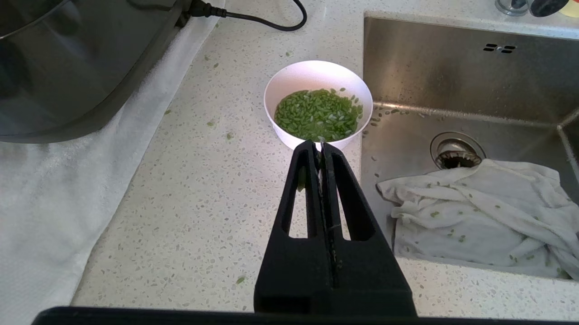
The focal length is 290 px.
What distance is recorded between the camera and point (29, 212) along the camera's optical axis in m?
0.320

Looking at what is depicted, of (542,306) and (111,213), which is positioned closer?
(542,306)

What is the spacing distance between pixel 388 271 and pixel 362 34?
47.0 centimetres

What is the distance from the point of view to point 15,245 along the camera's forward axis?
305 mm

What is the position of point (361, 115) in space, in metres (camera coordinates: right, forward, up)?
(0.084, 0.349, 0.058)

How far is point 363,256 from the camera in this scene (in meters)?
0.074

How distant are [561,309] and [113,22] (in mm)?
485

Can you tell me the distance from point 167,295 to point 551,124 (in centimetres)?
75.1

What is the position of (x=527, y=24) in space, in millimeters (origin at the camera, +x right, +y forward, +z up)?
(389, 474, 228)

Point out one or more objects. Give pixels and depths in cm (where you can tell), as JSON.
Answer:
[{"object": "bowl", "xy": [316, 74], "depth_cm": 37.4}, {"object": "crumpled white cloth", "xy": [479, 212]}]

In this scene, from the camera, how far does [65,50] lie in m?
0.217

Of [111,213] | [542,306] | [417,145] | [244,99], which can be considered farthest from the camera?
[417,145]

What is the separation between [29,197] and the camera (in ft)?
1.071

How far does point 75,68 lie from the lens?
229mm

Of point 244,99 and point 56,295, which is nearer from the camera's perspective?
point 56,295

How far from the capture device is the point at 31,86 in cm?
20.3

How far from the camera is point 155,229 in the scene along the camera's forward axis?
0.316 m

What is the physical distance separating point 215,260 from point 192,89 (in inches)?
9.47
